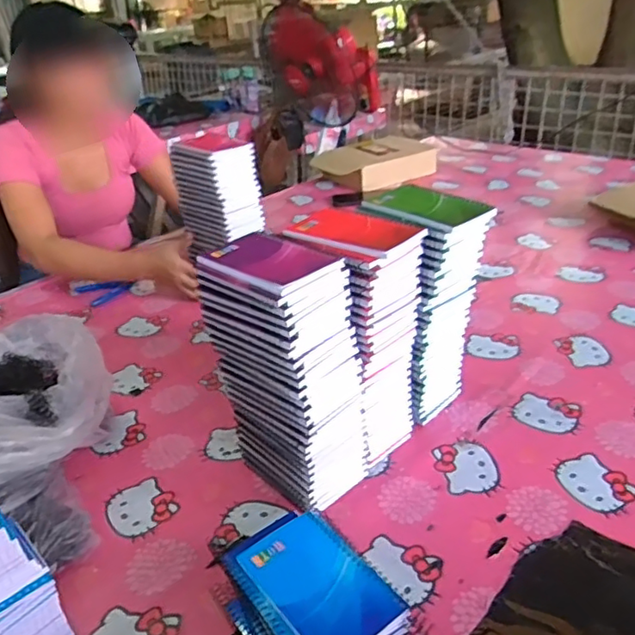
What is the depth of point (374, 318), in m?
0.638
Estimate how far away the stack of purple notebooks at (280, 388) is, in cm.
65.5
